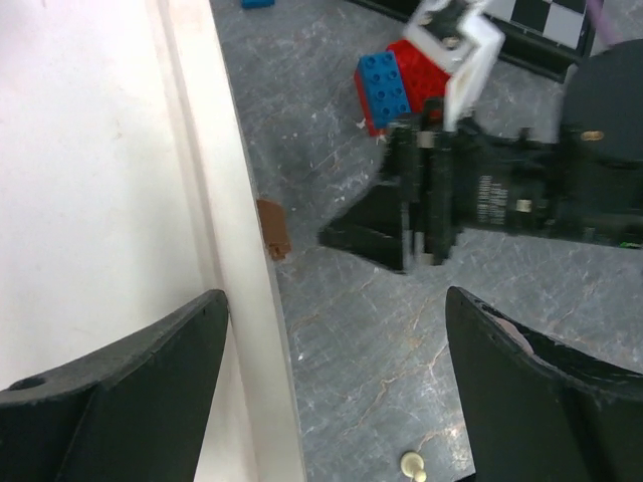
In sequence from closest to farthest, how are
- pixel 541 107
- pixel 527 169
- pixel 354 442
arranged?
pixel 527 169, pixel 354 442, pixel 541 107

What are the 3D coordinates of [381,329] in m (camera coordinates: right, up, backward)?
(0.056, -0.083, -0.404)

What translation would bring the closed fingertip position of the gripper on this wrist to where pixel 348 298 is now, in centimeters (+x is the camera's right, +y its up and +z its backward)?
(2.0, -3.5, -25.5)

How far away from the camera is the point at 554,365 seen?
7.9cm

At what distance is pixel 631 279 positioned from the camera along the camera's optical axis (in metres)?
0.431

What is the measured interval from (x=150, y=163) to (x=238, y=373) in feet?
0.272

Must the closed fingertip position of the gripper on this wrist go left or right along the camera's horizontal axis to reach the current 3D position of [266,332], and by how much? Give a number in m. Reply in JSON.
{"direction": "left", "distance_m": 0.024}

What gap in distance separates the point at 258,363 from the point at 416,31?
0.191m

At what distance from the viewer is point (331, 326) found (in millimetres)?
400

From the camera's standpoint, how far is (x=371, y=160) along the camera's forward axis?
0.418 metres

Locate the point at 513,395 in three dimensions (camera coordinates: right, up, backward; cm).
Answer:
(4.0, -3.2, -8.9)

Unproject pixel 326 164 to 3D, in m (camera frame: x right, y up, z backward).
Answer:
(0.005, 0.073, -0.414)

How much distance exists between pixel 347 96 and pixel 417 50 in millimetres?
79

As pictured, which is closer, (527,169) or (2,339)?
(2,339)

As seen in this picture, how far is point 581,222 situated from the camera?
0.227 metres

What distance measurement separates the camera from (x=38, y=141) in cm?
15.9

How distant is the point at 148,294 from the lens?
0.517 feet

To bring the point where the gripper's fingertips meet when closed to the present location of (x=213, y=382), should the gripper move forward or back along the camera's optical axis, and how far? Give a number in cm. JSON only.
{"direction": "back", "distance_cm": 1.8}

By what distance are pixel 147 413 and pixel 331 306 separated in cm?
32.0

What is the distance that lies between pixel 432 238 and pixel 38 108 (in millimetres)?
208

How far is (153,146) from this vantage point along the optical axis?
16.3 cm

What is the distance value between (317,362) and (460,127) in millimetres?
246

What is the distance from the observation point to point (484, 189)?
246mm

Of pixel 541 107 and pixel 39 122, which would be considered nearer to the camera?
pixel 39 122

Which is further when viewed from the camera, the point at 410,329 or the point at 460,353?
the point at 410,329

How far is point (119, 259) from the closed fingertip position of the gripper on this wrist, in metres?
0.078

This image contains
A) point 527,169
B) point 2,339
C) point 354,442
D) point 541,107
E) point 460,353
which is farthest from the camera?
point 541,107
